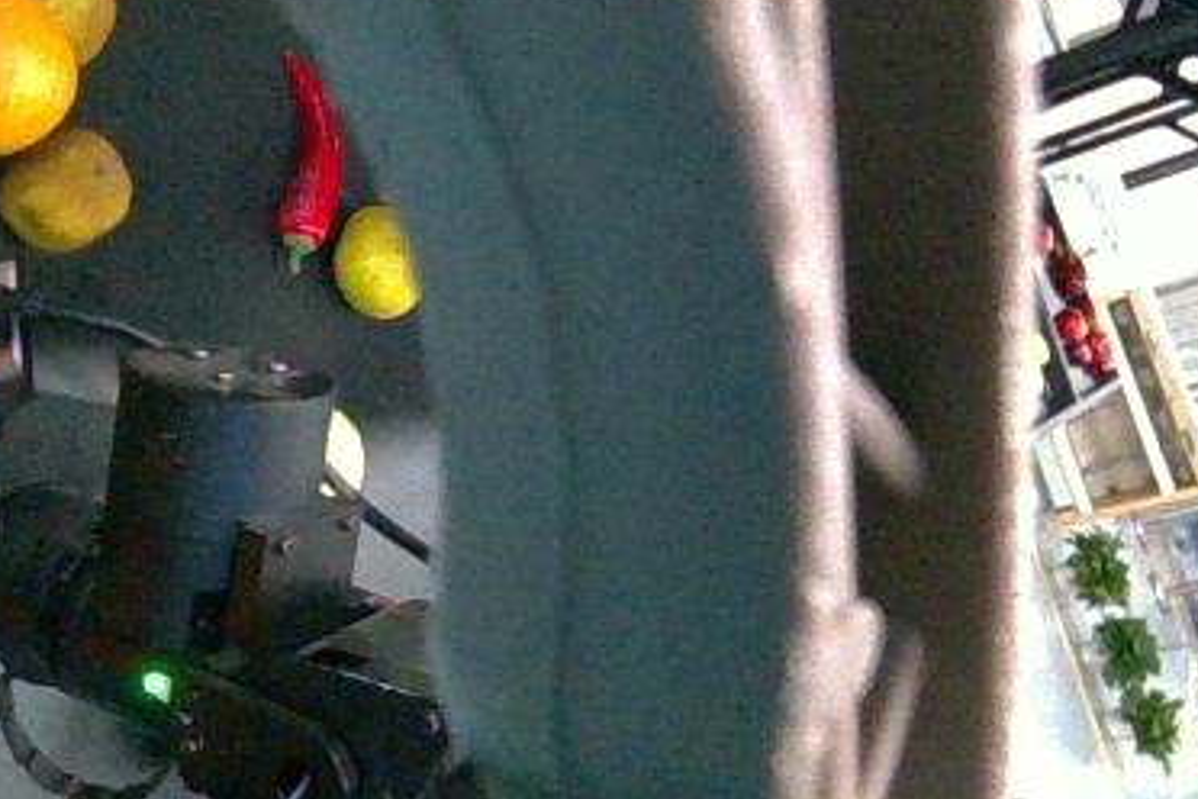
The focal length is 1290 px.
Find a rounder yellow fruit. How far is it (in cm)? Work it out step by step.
Pixel: (375, 262)
Endpoints: (360, 212), (386, 318)
Size in pixels = sqrt((386 - 360)^2 + (318 - 212)^2) = 109 px
Actual size: about 6.7 cm
Distance = focal length * actual size / size in pixels = 1290 * 6.7 / 109 = 79.3 cm
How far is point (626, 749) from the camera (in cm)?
6.1
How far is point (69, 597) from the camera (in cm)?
36.8
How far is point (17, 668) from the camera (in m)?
0.390
